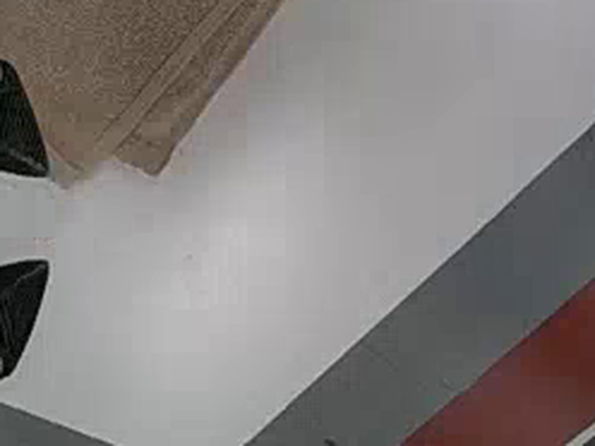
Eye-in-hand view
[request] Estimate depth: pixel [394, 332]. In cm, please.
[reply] Roughly 176.7 centimetres
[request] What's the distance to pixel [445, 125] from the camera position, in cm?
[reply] Roughly 33.9 centimetres
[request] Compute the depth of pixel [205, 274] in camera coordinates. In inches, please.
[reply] Roughly 12.9 inches
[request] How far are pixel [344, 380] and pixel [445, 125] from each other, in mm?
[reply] Roughly 1571 millimetres
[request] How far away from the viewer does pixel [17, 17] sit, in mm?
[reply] Roughly 221 millimetres
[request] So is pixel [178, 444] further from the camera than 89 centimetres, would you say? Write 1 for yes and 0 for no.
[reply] 0
